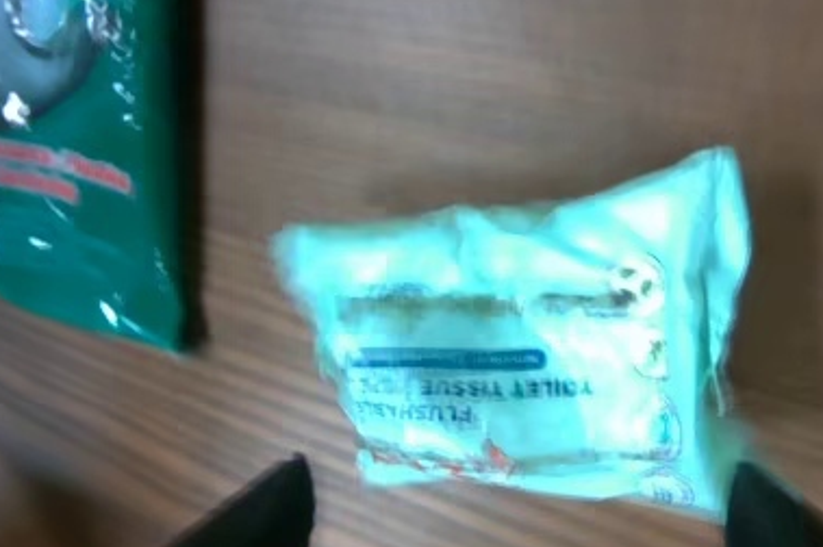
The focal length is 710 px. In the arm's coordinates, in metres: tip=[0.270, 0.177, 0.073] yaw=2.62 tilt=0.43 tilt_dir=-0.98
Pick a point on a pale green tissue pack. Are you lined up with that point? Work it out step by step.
Pale green tissue pack: pixel (526, 359)
Going straight down, the gripper lands at: (605, 369)
Offset right in the image ≈ -0.015 m
Offset up in the image ≈ 0.000 m
Image right, in the arm's axes = (cos(yaw), sin(yaw)) = (cos(2.62), sin(2.62)) = (-0.867, 0.498)
Image up, in the arm's axes = (-sin(yaw), cos(yaw)) = (-0.498, -0.867)
Move = offset right · image right + offset up · image up = -0.015 · (-0.867, 0.498) + 0.000 · (-0.498, -0.867) = (0.013, -0.007) m
Target = tip + move = (0.270, 0.177) + (0.013, -0.007) = (0.283, 0.170) m
Length of the move = √(0.013² + (-0.007)²) = 0.015 m
Lined up (within 0.02 m)? 0.015 < 0.02, so yes
